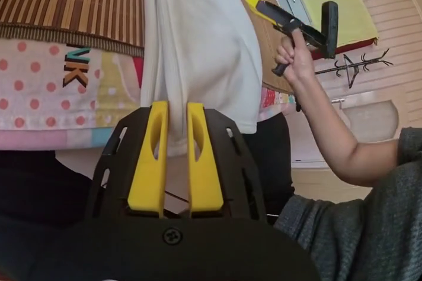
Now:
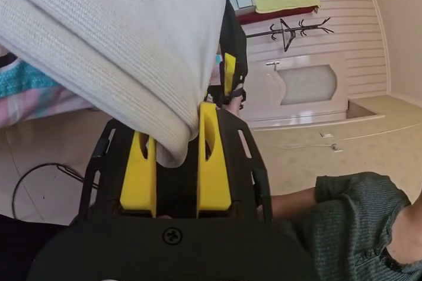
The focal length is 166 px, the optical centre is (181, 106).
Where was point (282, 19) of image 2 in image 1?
[345, 54]
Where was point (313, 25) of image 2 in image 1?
[374, 58]
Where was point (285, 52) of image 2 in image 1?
[350, 89]
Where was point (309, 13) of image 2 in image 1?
[369, 46]
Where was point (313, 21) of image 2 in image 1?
[374, 54]
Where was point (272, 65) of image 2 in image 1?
[338, 103]
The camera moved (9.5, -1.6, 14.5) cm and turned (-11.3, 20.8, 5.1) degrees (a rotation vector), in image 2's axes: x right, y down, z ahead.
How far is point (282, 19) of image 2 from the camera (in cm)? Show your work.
Same point in image 1: (345, 54)
Lens distortion: too large to triangulate
Depth ≈ 198.1 cm
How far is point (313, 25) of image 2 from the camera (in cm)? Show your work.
Same point in image 1: (374, 58)
Lens distortion: too large to triangulate
Depth ≈ 176.7 cm
